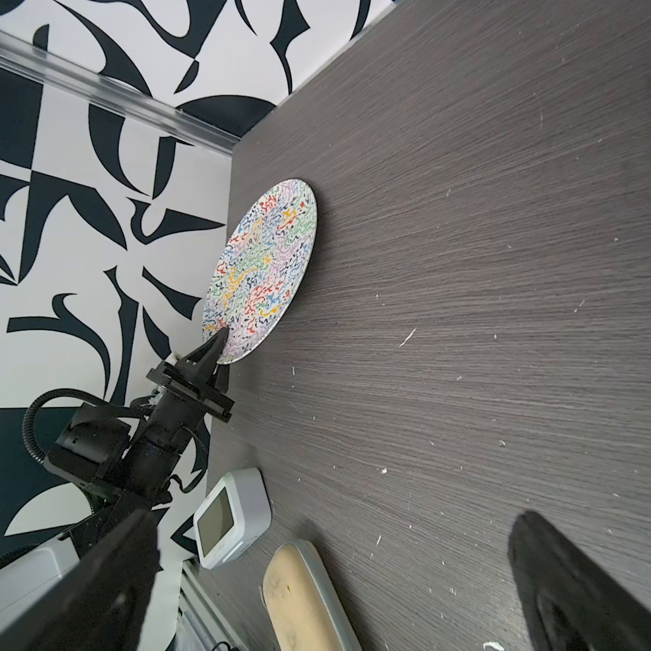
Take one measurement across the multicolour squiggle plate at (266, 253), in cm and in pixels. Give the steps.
Physical size ~ 24.3 cm
Edge pixels: (219, 360), (300, 180)
Size in the image = sqrt((300 - 219)**2 + (360 - 180)**2) = 197 px
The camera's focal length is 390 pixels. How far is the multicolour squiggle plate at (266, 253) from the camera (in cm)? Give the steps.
Depth = focal length * physical size / size in the image = 390 * 24.3 / 197 = 48.1 cm
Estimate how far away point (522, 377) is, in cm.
26.9
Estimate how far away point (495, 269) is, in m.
0.293
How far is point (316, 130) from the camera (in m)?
0.511
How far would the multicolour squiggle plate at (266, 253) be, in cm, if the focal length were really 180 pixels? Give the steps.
Depth = focal length * physical size / size in the image = 180 * 24.3 / 197 = 22.2 cm
